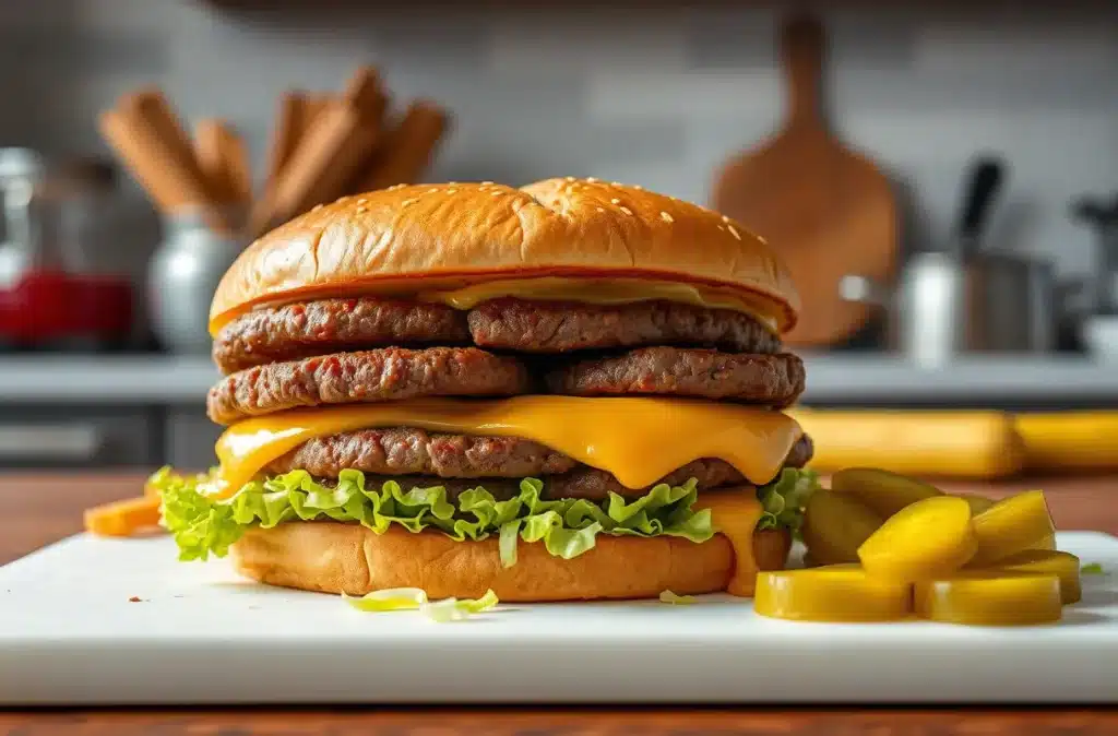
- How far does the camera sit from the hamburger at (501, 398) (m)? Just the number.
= 0.424
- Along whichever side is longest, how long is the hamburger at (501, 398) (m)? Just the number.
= 0.121
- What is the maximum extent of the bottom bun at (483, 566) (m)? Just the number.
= 0.112
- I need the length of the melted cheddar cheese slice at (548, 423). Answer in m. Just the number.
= 0.117
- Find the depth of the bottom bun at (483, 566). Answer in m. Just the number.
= 0.411
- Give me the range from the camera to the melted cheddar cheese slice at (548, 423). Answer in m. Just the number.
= 0.411
